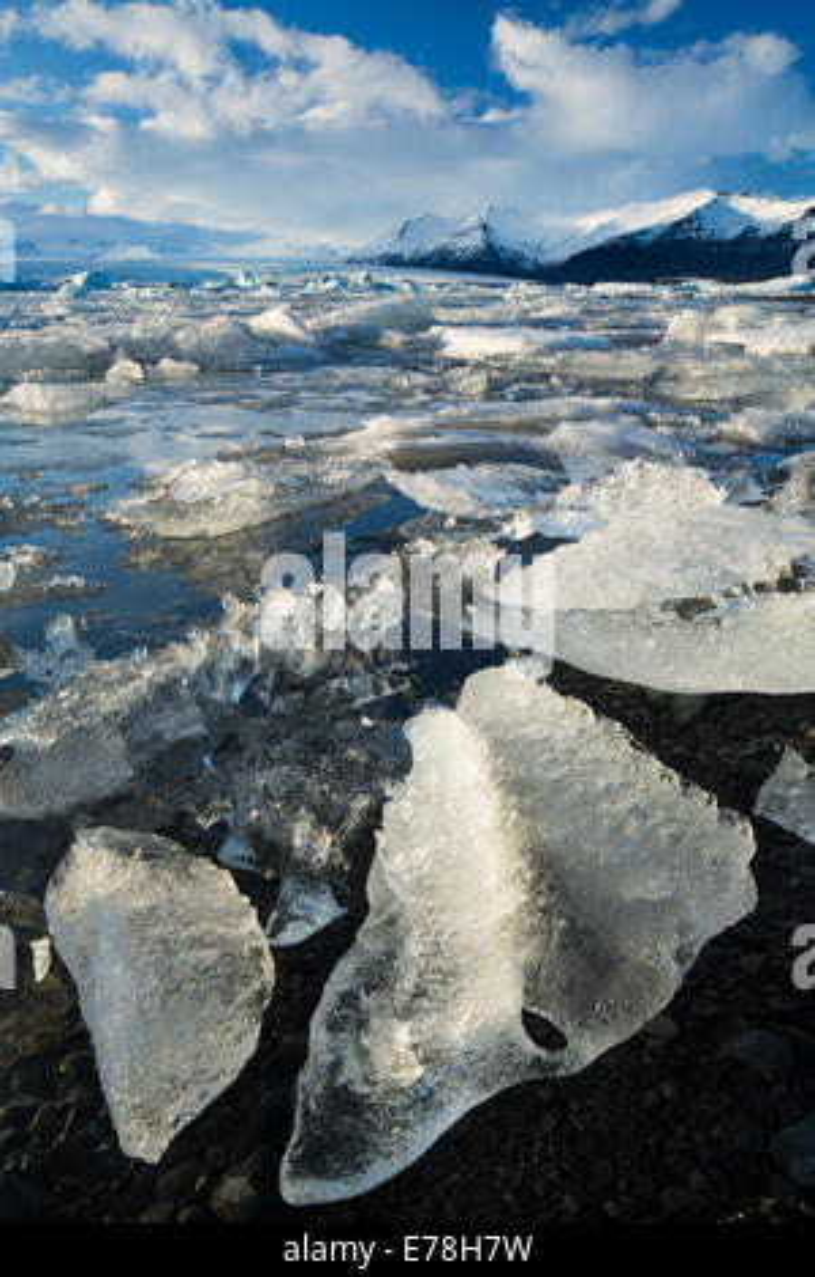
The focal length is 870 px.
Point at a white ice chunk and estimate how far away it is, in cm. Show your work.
Position in the image: (503, 925)
Opposite edges: (292, 1202), (639, 751)
Size in the image = √((639 - 292)² + (1202 - 751)²) = 569 px
Actual size ≈ 55.0 cm
Distance from the camera = focal length × actual size / size in the image = 870 × 55.0 / 569 = 84.1 cm
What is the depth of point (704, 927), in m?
0.823
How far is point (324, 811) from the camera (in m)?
1.064
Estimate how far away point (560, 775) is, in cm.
97.6
